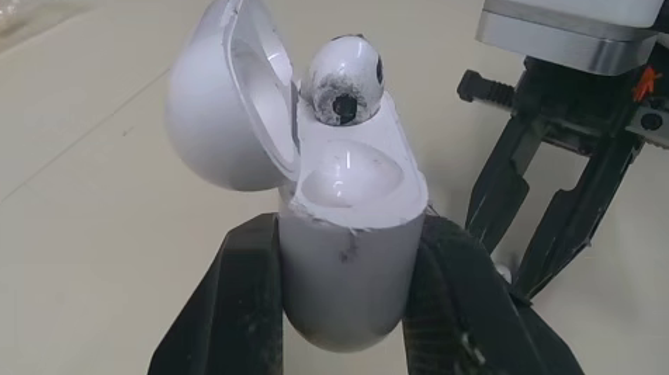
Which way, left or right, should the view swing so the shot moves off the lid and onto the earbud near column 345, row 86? right
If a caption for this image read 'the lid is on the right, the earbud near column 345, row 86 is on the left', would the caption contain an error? yes
